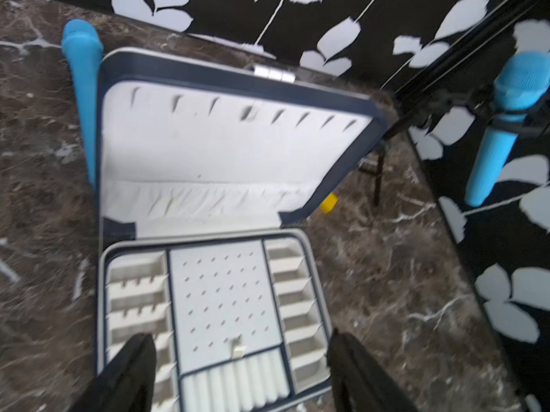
sideways offset the blue microphone located at (522, 81) vs gripper
Round it. Answer: 32 cm right
Identify whether the end effector should move up or down in the wrist image to point at the blue microphone located at (522, 81). Answer: up
How far forward until the jaws are level with the blue microphone located at (522, 81)? Round it. Answer: 27 cm
Please estimate the fingertips' distance from the lid located at (227, 149). Round it. Answer: 17 cm
